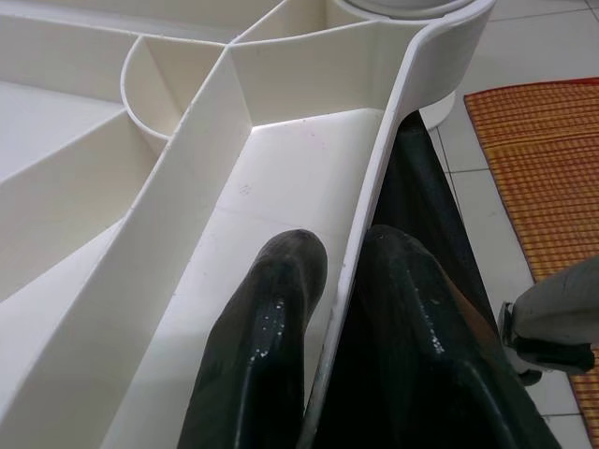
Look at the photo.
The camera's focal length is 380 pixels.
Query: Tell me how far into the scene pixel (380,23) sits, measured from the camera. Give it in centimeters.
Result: 12.6 cm
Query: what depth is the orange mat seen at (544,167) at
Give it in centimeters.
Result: 84.6 cm
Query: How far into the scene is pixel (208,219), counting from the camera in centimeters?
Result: 14.1 cm
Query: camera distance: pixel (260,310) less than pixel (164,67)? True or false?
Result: True
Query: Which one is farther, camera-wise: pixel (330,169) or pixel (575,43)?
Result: Pixel (575,43)
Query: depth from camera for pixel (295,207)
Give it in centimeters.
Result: 14.0 cm
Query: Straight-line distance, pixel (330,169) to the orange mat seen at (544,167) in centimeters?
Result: 88.6 cm
